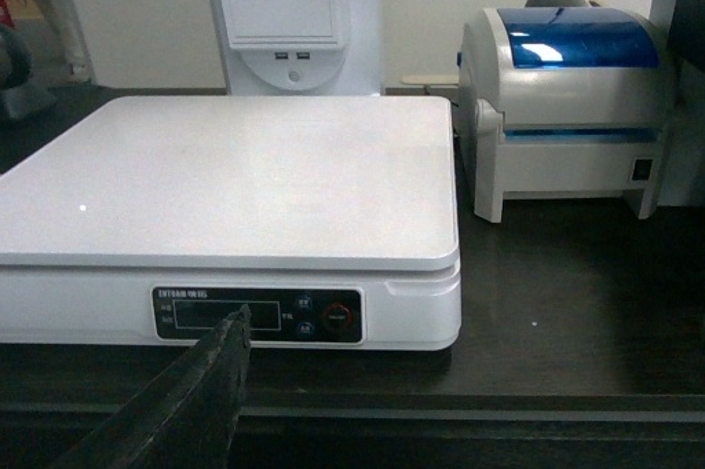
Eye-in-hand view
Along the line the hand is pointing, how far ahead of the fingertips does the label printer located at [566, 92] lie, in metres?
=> About 0.377 metres along the axis.
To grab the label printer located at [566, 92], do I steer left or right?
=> Hmm, right.
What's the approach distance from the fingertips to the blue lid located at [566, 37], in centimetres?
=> 41.7 centimetres in the pointing direction.
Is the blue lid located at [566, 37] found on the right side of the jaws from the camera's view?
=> yes
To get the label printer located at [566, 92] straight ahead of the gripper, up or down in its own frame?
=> Go down.
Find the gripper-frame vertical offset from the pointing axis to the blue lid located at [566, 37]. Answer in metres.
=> Move 0.048 metres down.
